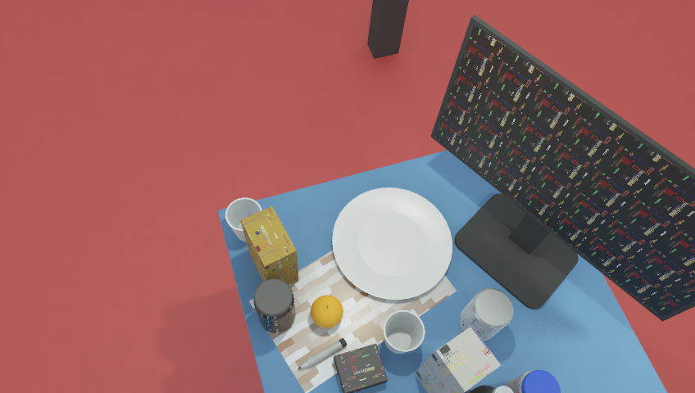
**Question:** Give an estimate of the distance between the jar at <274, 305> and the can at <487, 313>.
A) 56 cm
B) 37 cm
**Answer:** B

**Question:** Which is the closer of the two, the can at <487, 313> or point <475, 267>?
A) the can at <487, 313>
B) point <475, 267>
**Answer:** A

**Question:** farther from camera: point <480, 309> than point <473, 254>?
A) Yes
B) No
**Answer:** B

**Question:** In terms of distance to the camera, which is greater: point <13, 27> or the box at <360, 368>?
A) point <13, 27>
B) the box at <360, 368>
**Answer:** A

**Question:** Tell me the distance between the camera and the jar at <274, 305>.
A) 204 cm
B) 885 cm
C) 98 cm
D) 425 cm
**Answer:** C

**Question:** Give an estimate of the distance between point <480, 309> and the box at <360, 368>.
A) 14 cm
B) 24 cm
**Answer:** B

